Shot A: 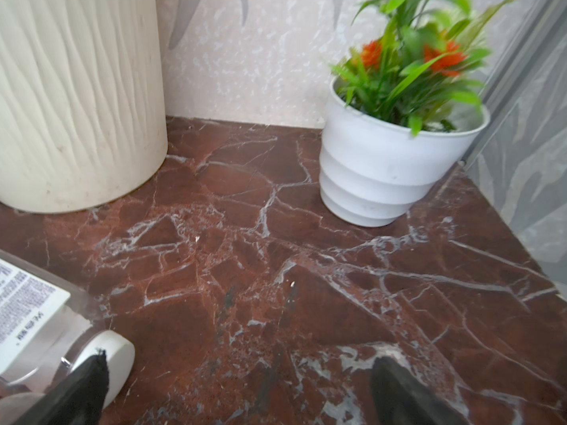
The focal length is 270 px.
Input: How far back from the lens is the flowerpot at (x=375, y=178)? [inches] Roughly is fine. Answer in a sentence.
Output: The range from the camera to the flowerpot at (x=375, y=178) is 10 in.
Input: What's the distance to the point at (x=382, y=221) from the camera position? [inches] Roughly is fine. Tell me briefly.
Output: The depth of the point at (x=382, y=221) is 12 in.
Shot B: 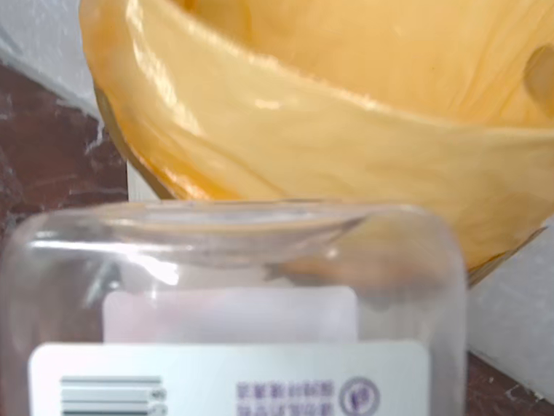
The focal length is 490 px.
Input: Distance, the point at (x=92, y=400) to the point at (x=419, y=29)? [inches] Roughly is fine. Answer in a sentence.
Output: The point at (x=419, y=29) lies at a distance from the point at (x=92, y=400) of about 15 in.
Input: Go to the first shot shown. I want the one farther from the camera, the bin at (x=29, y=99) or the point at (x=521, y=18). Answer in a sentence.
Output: Between the bin at (x=29, y=99) and the point at (x=521, y=18), the greater distance from the camera belongs to the point at (x=521, y=18).
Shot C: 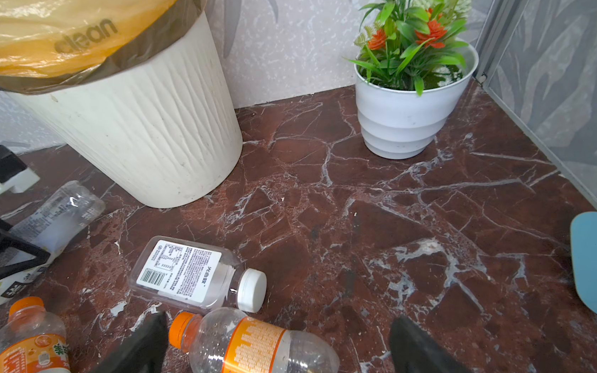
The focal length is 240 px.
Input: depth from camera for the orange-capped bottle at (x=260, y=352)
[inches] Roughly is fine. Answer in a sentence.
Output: The estimated depth of the orange-capped bottle at (x=260, y=352) from the camera is 7 in.
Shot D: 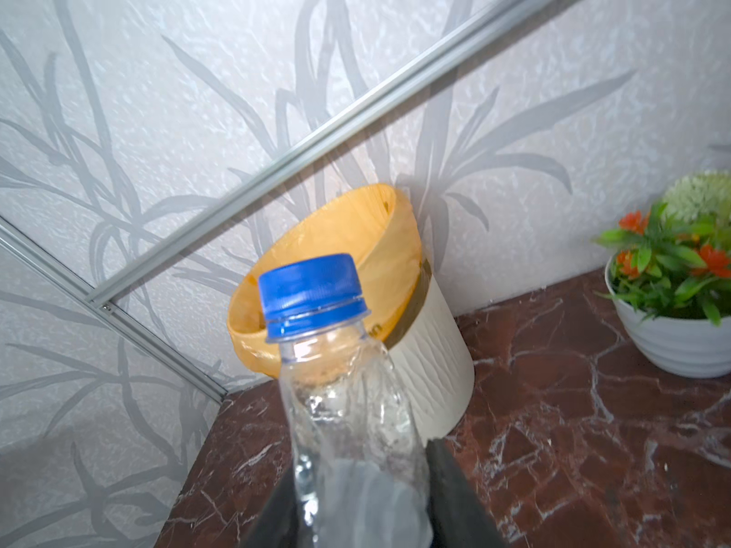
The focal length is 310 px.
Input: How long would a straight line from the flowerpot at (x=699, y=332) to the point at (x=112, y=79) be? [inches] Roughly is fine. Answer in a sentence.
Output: From the flowerpot at (x=699, y=332) to the point at (x=112, y=79) it is 30 in.
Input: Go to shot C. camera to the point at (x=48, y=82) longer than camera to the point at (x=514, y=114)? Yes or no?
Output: no
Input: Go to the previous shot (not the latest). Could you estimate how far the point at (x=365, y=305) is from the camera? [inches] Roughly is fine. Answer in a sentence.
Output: In camera coordinates, the point at (x=365, y=305) has a depth of 10 in.
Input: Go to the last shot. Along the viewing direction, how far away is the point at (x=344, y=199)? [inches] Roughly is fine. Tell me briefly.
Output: The point at (x=344, y=199) is at a depth of 19 in.
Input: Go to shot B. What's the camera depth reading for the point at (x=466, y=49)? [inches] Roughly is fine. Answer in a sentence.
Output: The estimated depth of the point at (x=466, y=49) from the camera is 14 in.
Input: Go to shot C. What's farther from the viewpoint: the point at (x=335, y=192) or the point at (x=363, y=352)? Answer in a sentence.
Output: Looking at the point at (x=335, y=192) and the point at (x=363, y=352), the one further back is the point at (x=335, y=192).
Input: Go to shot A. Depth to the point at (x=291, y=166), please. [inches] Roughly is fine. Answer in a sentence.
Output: Relative to the camera, the point at (x=291, y=166) sits at a depth of 15 in.
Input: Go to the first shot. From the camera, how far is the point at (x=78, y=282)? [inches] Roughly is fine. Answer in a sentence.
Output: From where the picture was taken, the point at (x=78, y=282) is about 8 in away.
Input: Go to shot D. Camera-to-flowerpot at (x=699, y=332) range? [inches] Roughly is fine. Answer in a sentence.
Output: The camera is separated from the flowerpot at (x=699, y=332) by 11 in.
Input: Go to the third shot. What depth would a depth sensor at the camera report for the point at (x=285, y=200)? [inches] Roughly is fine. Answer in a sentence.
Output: The point at (x=285, y=200) lies at roughly 14 in from the camera.
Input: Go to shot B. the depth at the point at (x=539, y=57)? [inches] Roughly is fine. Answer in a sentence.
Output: Relative to the camera, the point at (x=539, y=57) sits at a depth of 13 in.
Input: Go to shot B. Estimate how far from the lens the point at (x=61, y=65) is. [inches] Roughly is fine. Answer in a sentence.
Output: The camera is separated from the point at (x=61, y=65) by 25 in.
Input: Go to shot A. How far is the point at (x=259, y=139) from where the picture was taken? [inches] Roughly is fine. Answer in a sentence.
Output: By my estimate, the point at (x=259, y=139) is 16 in from the camera.
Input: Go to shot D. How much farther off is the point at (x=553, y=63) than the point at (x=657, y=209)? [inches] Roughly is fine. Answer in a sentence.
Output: How much farther the point at (x=553, y=63) is than the point at (x=657, y=209) from the camera: 4 in.
